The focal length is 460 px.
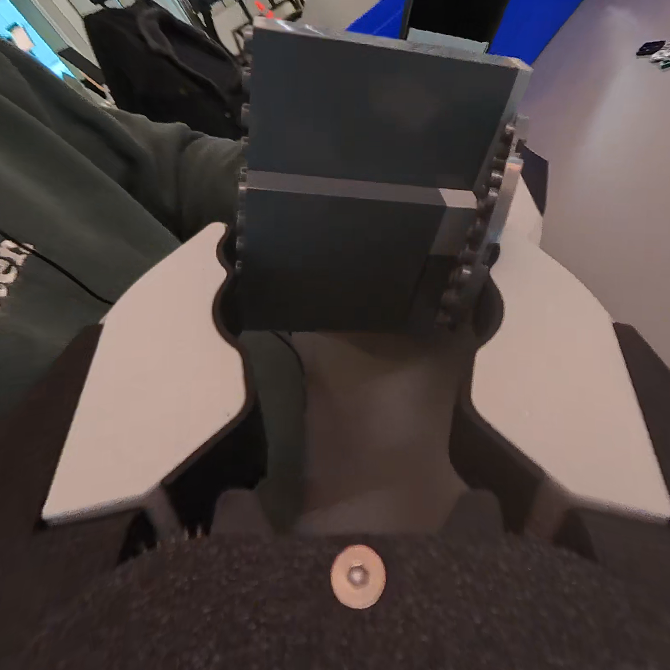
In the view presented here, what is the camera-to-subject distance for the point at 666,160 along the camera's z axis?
260 millimetres

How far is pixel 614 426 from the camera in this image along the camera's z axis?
0.07m

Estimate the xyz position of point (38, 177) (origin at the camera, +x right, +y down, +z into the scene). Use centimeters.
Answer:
(-16.3, -9.0, 25.0)

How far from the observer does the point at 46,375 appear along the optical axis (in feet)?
0.27

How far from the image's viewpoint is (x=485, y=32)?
0.19 meters

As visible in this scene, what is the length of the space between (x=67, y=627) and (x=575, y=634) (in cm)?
5.0

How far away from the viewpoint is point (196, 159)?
37.4 cm

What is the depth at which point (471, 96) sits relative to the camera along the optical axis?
9.2 centimetres

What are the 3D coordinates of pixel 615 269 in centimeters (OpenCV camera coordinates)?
(14.9, -3.7, 23.4)

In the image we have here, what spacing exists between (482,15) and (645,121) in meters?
0.19

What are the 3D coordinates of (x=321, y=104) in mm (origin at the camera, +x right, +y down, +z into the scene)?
(-3, -51, 93)

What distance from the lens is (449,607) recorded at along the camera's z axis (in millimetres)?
53

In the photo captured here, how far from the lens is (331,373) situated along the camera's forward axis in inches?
11.64

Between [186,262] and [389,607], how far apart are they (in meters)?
0.08

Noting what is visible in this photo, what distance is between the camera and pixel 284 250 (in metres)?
0.11
